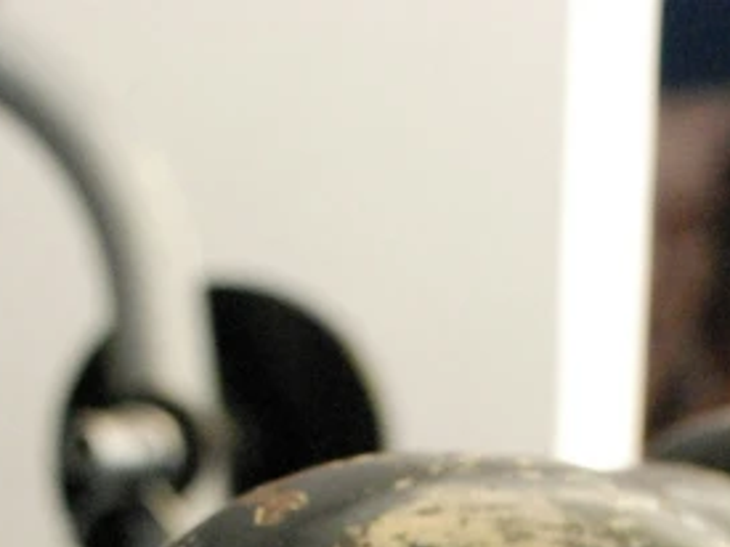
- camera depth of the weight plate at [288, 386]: 2.31 m
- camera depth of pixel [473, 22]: 2.99 m
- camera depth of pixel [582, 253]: 3.04 m
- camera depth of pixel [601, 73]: 3.05 m
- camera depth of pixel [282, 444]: 2.31 m
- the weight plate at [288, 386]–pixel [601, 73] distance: 0.84 m
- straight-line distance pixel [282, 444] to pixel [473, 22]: 0.80 m
